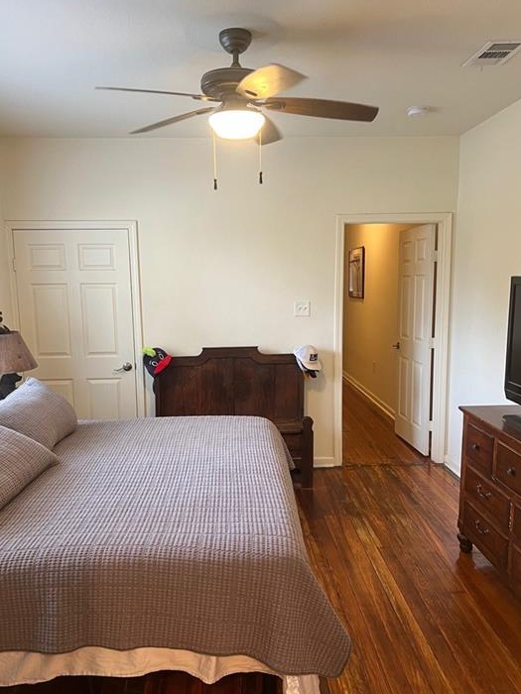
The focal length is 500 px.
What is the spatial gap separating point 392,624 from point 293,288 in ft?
8.30

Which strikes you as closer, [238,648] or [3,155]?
[238,648]

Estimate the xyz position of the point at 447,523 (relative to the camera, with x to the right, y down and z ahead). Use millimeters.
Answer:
(1212, 1152, 3235)

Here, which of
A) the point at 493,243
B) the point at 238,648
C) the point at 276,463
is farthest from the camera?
the point at 493,243

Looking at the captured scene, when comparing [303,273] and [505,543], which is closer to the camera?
[505,543]

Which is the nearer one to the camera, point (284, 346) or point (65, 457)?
point (65, 457)

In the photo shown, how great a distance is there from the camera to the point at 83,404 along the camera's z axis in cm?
407

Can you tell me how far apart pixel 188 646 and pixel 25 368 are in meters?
2.35

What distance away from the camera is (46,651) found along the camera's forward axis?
156cm

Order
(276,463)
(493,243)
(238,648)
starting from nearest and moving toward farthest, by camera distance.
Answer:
(238,648)
(276,463)
(493,243)

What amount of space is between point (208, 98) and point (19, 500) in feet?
5.92

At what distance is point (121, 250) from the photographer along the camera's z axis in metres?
3.95

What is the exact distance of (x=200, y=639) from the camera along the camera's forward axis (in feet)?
5.13

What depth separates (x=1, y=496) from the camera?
1856 mm

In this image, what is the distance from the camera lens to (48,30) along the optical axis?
2.17 metres

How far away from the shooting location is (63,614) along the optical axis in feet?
5.09

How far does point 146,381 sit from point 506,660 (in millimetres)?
2998

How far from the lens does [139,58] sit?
2.47 meters

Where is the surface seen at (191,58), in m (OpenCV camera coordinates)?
(-0.34, -1.40, 2.47)

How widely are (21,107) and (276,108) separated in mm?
1894

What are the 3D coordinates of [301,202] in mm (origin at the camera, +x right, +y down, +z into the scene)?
(321, -1141, 3993)

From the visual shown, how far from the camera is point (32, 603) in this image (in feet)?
5.10

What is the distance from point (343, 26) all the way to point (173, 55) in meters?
0.81
